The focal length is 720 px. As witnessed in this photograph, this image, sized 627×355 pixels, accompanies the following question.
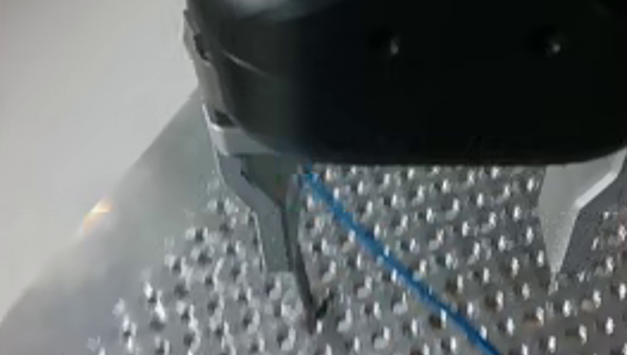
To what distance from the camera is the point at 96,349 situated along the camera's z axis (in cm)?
35.0

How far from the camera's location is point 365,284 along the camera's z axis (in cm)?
35.2

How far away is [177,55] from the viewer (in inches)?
20.48

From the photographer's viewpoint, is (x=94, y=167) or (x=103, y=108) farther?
(x=103, y=108)

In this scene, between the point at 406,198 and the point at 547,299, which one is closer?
the point at 547,299

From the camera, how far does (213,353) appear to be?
1.117ft

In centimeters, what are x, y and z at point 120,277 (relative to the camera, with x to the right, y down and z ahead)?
(-9.7, 5.1, 37.1)

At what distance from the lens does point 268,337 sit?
342mm

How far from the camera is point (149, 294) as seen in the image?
36.4cm

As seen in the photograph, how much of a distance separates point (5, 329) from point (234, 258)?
11.4 centimetres

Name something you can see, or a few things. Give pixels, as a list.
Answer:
- cable [427,294]

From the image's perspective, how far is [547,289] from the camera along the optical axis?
340 millimetres

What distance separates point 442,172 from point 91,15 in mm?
309

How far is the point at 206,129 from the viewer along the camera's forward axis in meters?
0.42

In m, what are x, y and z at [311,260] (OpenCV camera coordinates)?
(-0.001, 0.042, 0.362)

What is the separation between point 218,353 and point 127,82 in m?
0.24

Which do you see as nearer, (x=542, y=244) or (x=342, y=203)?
(x=542, y=244)

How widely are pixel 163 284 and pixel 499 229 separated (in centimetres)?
17.0
